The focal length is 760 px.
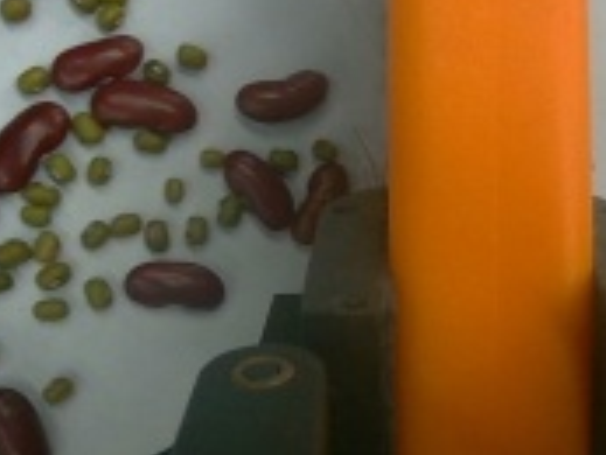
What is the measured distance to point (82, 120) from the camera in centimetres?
13.6

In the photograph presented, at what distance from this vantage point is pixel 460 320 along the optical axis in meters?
0.066

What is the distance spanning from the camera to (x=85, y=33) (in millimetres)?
139

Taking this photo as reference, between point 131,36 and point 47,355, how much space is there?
56 mm

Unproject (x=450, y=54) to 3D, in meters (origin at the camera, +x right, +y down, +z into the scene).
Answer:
(0.013, -0.015, 0.068)

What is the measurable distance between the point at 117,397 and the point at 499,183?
0.088 meters

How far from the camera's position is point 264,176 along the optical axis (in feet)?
0.460

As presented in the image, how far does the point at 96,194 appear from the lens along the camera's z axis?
0.136 m

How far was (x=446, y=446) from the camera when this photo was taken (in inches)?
2.66

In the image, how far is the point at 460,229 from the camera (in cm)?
6.7

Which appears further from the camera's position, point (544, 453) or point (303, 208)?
point (303, 208)

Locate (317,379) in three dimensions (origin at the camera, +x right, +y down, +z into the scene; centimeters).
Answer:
(0.1, 1.3, 6.3)

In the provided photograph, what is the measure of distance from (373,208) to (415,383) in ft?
0.092

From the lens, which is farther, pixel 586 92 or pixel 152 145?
pixel 152 145

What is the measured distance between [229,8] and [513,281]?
0.097 metres

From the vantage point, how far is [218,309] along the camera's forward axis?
0.454 ft

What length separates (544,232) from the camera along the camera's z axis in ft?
0.215

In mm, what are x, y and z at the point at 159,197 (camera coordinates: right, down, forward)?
(-24, -5, 138)

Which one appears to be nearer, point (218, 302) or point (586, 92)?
point (586, 92)

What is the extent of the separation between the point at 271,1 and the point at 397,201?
3.50 inches
